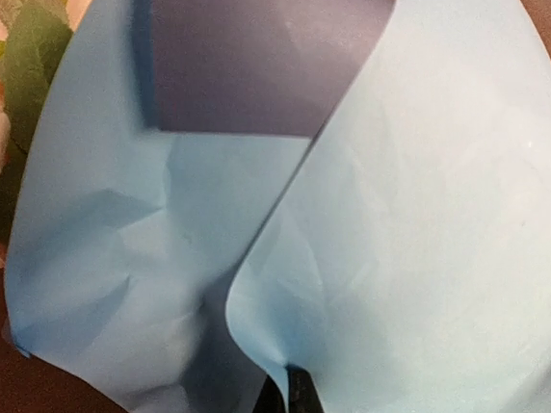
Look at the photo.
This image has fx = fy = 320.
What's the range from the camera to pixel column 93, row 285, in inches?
3.6 in or so.

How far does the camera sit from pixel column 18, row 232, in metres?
I'd say 0.082 m.

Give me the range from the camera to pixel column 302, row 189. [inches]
Somewhere near 4.3 in.

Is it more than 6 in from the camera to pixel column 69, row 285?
No.

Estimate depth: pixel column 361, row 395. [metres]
The depth is 0.116 m.

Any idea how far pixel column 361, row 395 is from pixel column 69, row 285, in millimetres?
About 120 mm apart.

